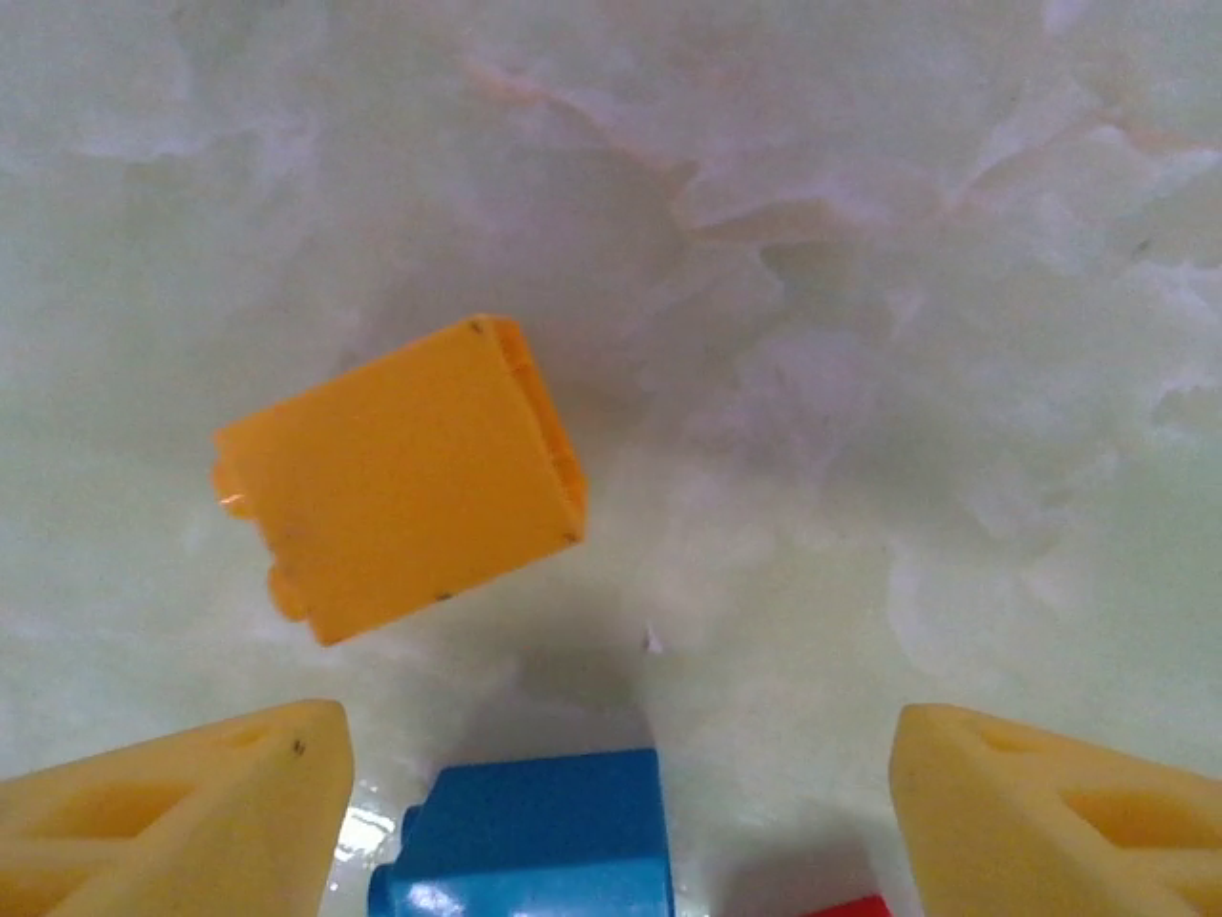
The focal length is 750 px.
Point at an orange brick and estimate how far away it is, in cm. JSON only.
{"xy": [403, 480], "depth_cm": 10.4}
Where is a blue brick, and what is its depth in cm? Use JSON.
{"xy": [526, 831], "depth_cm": 10.9}
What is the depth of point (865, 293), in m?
0.124
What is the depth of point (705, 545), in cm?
12.8
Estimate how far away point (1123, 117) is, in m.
0.121
